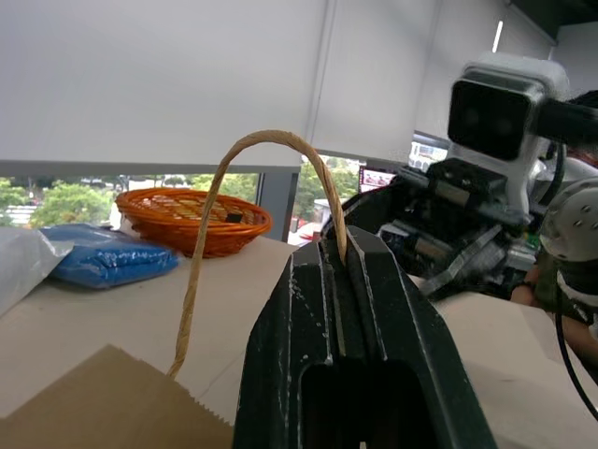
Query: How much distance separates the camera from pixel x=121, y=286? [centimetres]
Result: Looks like 47.3 centimetres.
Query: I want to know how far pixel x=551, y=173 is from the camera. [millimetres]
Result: I'd estimate 243 millimetres.
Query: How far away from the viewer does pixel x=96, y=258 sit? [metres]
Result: It's about 0.429 metres away.
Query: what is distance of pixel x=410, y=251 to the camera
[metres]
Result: Close to 0.180 metres.
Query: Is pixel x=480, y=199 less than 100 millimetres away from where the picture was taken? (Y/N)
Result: N
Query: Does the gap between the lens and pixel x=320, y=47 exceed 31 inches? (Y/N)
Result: Y
